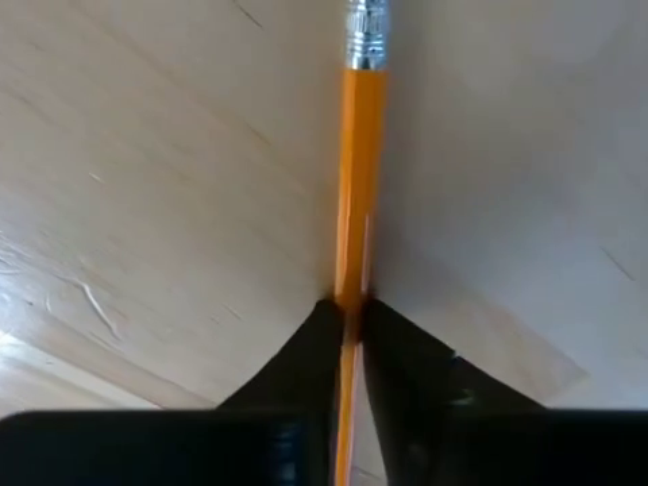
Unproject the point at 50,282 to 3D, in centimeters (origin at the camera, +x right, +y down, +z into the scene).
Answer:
(-7.1, 1.0, 11.1)

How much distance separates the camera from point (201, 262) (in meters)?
0.108

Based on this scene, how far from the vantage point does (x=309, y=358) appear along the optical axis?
0.073 meters

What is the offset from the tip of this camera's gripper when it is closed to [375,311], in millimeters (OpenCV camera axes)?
(3, -5, -11)

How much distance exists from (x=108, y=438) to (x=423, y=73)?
0.080 m

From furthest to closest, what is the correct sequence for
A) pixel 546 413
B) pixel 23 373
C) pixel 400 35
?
pixel 23 373, pixel 400 35, pixel 546 413

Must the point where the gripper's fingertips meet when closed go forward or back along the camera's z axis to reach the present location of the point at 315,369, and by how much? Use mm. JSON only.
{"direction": "back", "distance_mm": 40}

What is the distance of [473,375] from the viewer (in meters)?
0.068

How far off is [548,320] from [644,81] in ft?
0.199

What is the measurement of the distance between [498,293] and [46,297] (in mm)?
118

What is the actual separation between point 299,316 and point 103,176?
0.191 feet

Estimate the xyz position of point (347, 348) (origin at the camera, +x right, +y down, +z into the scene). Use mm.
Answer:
(6, 28, 114)

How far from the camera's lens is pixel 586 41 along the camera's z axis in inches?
3.26

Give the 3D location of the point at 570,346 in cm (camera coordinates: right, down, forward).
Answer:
(6.8, 2.9, 12.1)

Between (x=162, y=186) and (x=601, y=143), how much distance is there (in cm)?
9.6

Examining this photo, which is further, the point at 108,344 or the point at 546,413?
the point at 108,344

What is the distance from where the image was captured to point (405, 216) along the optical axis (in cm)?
10.1

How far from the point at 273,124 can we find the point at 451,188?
0.041 meters

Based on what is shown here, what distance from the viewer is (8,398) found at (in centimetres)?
13.4

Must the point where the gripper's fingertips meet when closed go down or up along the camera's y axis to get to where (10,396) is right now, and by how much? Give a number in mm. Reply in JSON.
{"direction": "down", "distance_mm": 28}

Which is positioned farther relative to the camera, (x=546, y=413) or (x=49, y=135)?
(x=49, y=135)

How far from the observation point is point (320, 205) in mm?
100

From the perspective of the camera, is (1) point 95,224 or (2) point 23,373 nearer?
(1) point 95,224

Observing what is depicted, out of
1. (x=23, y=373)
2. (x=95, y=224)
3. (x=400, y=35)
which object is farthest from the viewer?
(x=23, y=373)

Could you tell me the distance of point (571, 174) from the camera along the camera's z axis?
0.096 m

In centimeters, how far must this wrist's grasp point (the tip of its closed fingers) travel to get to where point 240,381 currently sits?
4.4

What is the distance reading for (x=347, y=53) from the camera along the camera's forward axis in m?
0.083
